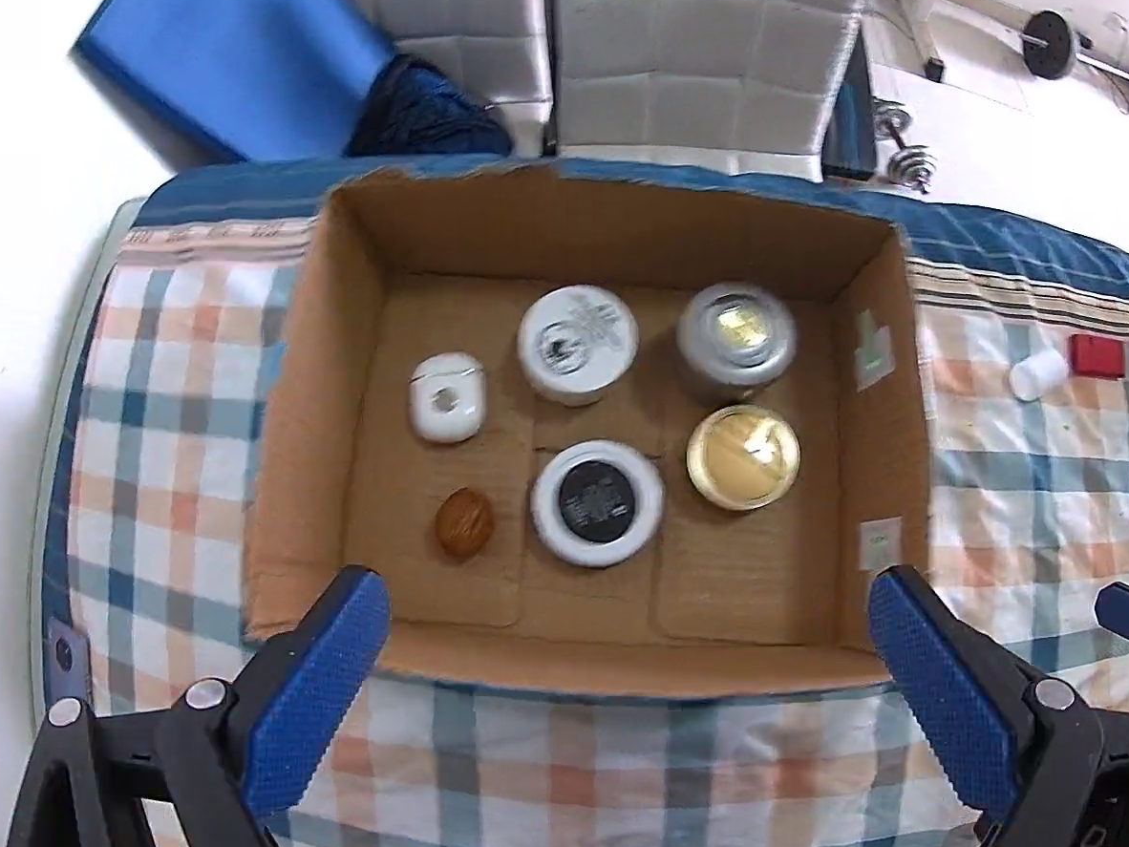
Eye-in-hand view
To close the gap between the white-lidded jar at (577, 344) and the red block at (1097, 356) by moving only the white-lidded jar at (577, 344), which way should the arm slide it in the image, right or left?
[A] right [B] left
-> A
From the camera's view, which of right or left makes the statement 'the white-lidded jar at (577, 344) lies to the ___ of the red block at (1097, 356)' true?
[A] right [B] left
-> B
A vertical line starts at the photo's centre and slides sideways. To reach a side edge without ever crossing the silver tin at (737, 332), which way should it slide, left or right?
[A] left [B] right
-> A
